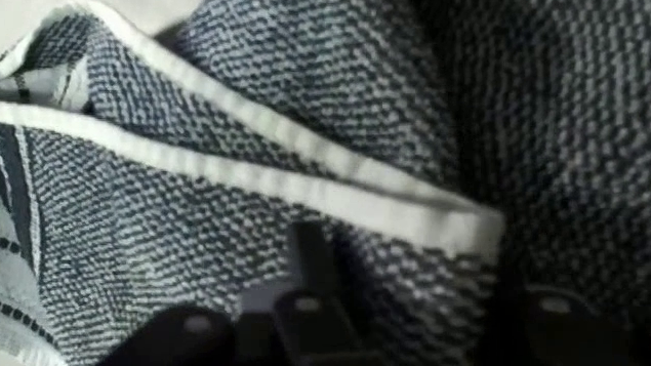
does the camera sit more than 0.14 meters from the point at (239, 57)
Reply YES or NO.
YES

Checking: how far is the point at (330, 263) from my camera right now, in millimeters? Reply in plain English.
Looking through the camera, the point at (330, 263) is about 146 millimeters away.

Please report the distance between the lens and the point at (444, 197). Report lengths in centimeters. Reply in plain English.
The point at (444, 197) sits 15.9 centimeters from the camera.

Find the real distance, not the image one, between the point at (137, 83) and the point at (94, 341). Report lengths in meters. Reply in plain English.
The distance of the point at (137, 83) from the point at (94, 341) is about 0.088 meters.

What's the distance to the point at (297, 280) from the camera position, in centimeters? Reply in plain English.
From the viewpoint of this photo, the point at (297, 280) is 14.2 centimeters away.

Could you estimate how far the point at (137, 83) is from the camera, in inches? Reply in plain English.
The range from the camera to the point at (137, 83) is 8.7 inches.

